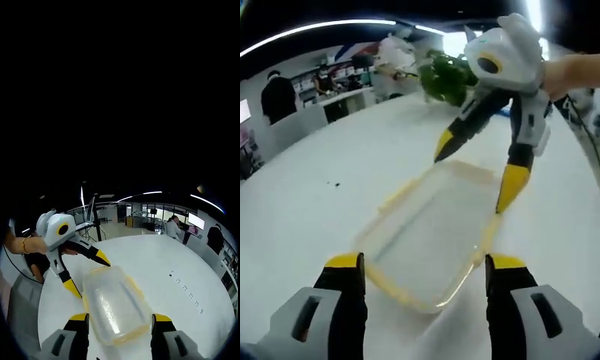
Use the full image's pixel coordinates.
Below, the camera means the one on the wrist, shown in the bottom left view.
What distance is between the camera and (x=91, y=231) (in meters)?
3.197

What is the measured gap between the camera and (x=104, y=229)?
3708 millimetres

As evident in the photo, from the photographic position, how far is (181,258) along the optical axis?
378mm

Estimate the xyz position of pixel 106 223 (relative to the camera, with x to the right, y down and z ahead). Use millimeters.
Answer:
(-978, -4103, 5009)

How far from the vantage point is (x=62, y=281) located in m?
0.137

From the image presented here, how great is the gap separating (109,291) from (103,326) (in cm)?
10.0

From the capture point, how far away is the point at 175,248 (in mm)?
489

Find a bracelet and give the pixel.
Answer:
(23,245)

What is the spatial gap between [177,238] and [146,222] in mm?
3272

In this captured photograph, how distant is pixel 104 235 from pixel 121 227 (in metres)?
1.623

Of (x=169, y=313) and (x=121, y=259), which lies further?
(x=121, y=259)

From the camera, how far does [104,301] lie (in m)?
0.203

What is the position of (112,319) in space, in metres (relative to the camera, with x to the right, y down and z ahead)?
(-0.016, 0.102, 0.170)

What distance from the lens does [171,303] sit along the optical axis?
201 mm

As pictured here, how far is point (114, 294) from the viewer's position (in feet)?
0.715

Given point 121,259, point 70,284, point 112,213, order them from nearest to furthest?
point 70,284 < point 121,259 < point 112,213

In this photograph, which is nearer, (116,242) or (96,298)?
(96,298)

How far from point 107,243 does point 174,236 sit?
189.7cm

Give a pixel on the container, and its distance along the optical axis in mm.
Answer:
(113, 306), 193 mm
